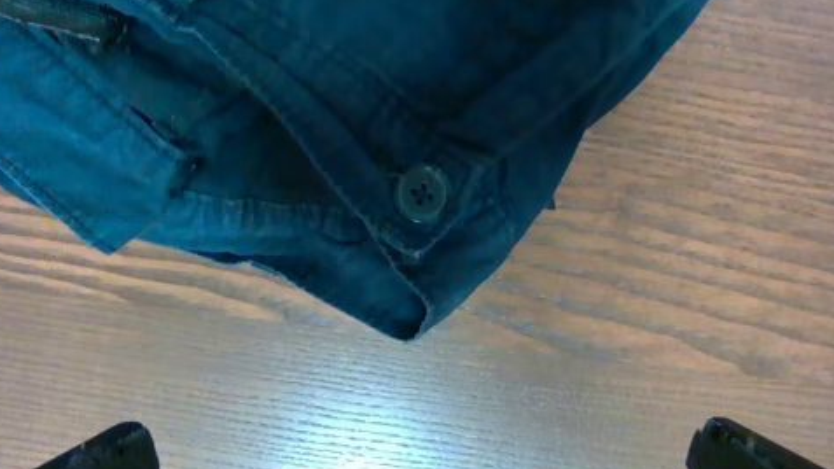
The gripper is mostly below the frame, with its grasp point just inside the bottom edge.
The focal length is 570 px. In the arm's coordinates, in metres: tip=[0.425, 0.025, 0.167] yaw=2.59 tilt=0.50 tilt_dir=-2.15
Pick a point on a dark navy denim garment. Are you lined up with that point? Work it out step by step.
Dark navy denim garment: at (354, 83)
Going straight down, the gripper lands at: (417, 337)
Gap right in the picture ≈ -0.019 m
Gap up in the picture ≈ 0.083 m
Picture right, in the arm's axes = (cos(yaw), sin(yaw)) = (cos(2.59), sin(2.59)) = (-0.852, 0.524)
Picture up, in the arm's axes = (-sin(yaw), cos(yaw)) = (-0.524, -0.852)
Move = gap right × picture right + gap up × picture up = -0.019 × (-0.852, 0.524) + 0.083 × (-0.524, -0.852) = (-0.027, -0.081) m
Target = tip + move = (0.425, 0.025) + (-0.027, -0.081) = (0.398, -0.056) m
Length of the move = √((-0.027)² + (-0.081)²) = 0.085 m
Lined up (within 0.02 m)? 0.085 ≥ 0.02, so no
